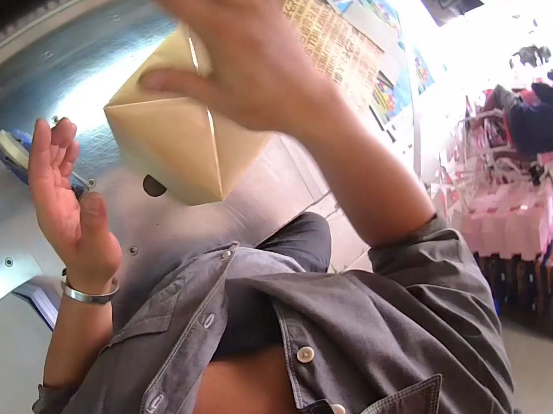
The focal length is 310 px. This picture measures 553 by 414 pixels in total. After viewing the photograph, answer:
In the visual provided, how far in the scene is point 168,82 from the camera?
7.03 inches

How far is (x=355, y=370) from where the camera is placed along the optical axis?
0.584 feet

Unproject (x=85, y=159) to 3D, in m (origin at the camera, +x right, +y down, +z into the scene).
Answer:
(-0.305, -0.081, 0.433)

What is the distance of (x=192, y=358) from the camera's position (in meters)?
0.19

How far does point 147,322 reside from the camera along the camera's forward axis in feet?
0.81

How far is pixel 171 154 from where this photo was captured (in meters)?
0.32

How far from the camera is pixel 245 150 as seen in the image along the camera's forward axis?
1.093 ft

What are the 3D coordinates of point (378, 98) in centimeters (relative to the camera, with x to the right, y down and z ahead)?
(24.6, -24.2, 66.0)

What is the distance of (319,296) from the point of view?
242 millimetres

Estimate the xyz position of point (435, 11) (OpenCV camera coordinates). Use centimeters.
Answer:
(105.6, -114.6, 144.2)

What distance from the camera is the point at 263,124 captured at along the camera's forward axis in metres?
0.22

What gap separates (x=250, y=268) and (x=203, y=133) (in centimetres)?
15.8

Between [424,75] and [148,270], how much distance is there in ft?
2.75

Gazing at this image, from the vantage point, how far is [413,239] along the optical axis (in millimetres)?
293
